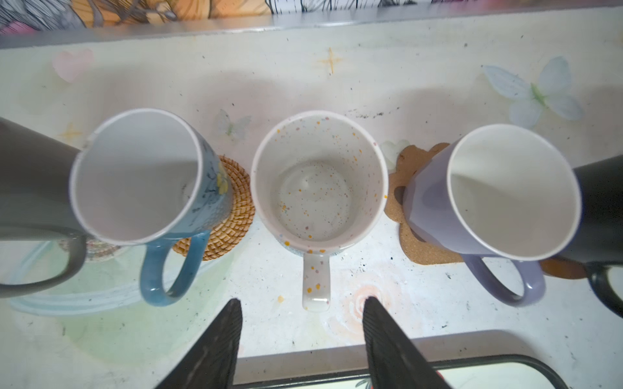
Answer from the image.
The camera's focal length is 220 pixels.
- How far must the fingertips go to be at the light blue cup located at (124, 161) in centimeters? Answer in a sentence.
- I estimate 16.1 centimetres.
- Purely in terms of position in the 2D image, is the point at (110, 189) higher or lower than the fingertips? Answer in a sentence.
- The point at (110, 189) is higher in the 2D image.
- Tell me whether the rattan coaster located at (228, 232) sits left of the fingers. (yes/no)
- yes
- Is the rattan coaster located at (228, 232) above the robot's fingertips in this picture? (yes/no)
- Yes.
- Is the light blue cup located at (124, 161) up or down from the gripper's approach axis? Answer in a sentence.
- You'd move up.
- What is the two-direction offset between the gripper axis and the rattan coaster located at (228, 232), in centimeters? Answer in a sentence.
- Shift 7.7 centimetres left and 5.6 centimetres down.
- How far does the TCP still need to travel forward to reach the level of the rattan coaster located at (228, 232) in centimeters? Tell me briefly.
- Roughly 12.6 centimetres ahead of the tips.
